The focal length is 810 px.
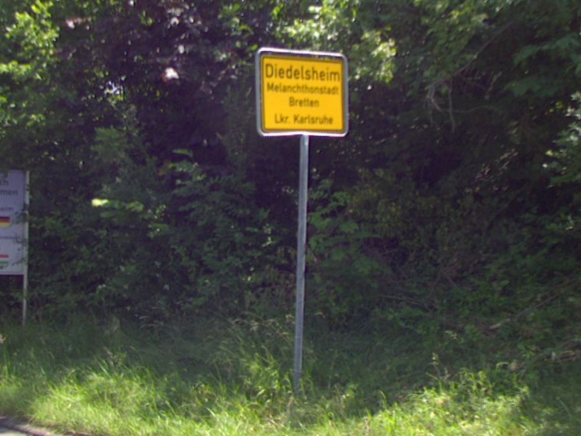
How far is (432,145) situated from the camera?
979 cm

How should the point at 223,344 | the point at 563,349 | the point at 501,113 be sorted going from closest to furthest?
1. the point at 563,349
2. the point at 223,344
3. the point at 501,113

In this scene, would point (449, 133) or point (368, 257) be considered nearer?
point (368, 257)

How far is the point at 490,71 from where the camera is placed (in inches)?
356

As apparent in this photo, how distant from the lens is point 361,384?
7047mm

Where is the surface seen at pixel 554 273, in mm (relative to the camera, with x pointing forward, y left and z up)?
(7987, -2436, -521)

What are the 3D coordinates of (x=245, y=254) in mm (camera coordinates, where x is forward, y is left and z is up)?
(9247, 535, -406)

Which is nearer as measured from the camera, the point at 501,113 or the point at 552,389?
the point at 552,389

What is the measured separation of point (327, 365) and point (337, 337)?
0.72 m

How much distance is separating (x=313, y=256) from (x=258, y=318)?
40.8 inches

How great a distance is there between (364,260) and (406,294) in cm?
63

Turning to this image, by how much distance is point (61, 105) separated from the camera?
35.5ft

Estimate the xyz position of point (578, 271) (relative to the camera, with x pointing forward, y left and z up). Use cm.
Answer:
(787, -260, -49)

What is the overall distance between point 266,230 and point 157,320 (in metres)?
1.69

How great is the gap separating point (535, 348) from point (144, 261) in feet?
14.6

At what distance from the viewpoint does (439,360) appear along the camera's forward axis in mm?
7108

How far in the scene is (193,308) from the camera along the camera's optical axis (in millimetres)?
9208

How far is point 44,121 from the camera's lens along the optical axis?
10.3 m

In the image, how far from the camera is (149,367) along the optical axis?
7.95 meters

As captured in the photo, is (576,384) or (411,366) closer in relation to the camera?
(576,384)

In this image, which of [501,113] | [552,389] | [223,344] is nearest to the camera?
[552,389]

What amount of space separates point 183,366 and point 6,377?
212 cm

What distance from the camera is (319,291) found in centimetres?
863
